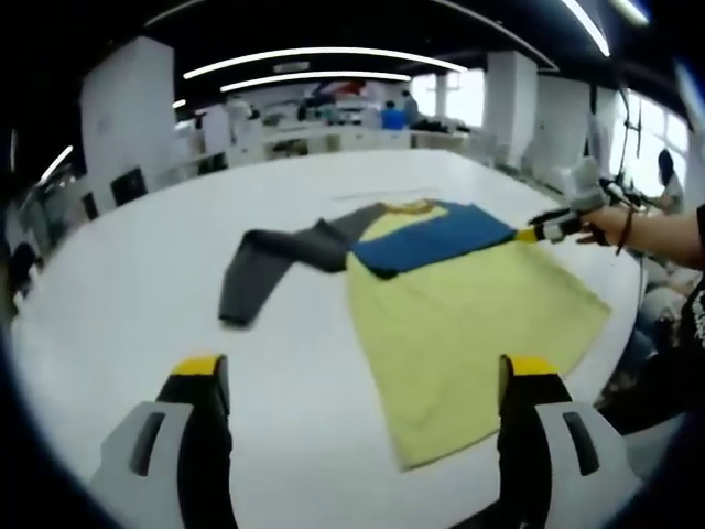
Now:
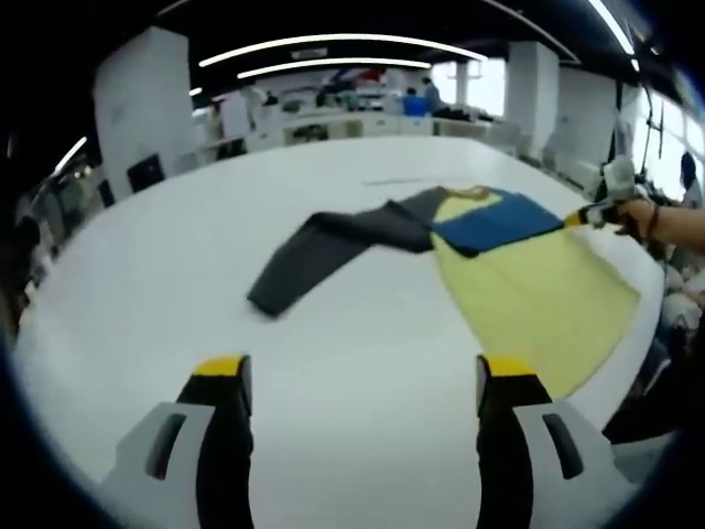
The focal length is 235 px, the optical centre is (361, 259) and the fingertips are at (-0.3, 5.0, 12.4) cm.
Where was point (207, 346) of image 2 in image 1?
[178, 353]
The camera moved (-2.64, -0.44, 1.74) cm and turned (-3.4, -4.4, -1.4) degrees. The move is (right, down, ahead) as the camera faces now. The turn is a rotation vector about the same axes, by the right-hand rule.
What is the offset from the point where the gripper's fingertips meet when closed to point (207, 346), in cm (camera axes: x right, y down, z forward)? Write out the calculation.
Same point in image 1: (178, 353)
Lens distortion: too large to triangulate
Estimated depth ≈ 19.2 cm
Right of the camera ≈ -15.9 cm
Down from the camera ≈ 9.0 cm
Offset = (right, down, depth) − fingertips = (-15.9, 9.0, 19.2) − (-0.3, 5.0, 12.4) = (-15.6, 4.0, 6.8) cm
Would the fingertips close on that exact spot? no
